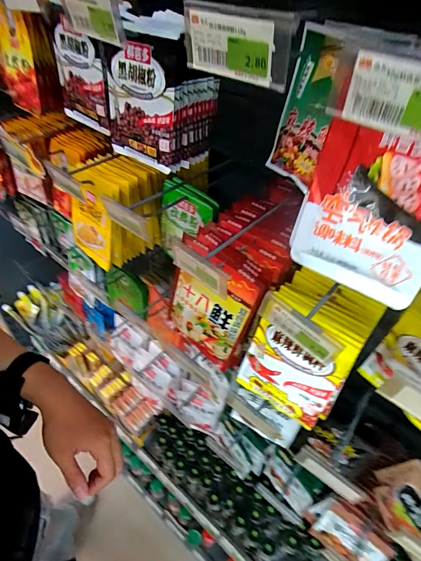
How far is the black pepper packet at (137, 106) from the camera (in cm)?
44.7
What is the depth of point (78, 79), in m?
0.502
